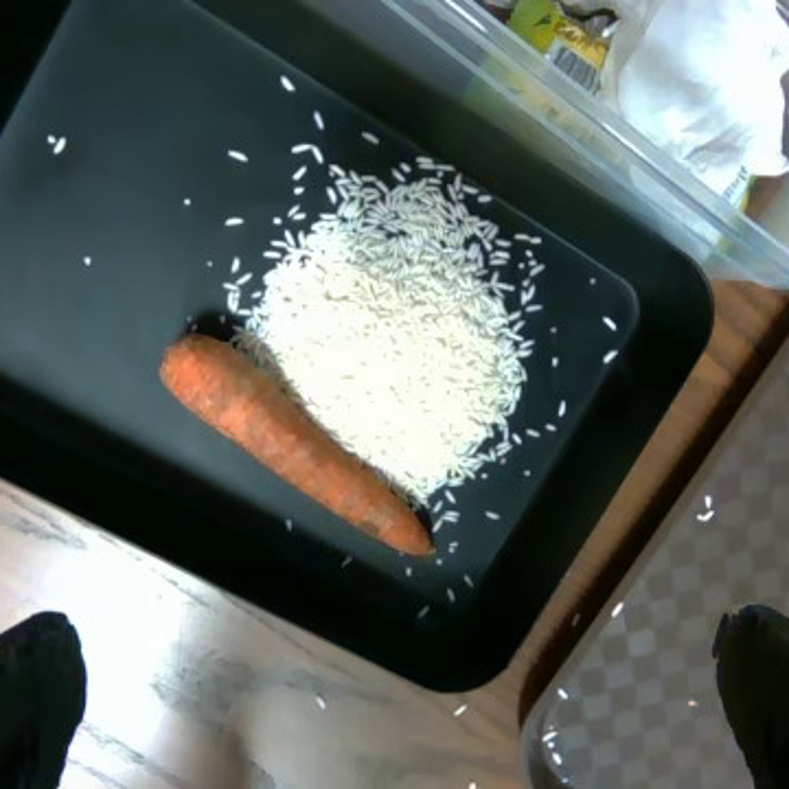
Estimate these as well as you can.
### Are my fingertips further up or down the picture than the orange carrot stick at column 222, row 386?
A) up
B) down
B

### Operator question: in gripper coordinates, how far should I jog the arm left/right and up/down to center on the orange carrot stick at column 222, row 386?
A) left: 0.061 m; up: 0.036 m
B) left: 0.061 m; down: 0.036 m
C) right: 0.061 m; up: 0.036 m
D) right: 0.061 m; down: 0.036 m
B

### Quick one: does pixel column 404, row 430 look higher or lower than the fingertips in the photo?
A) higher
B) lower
A

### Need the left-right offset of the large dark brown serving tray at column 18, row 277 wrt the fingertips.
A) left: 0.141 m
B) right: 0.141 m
A

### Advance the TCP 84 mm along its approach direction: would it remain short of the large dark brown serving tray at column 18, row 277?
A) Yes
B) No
A

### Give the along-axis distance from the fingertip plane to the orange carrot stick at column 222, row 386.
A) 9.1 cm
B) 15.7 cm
B

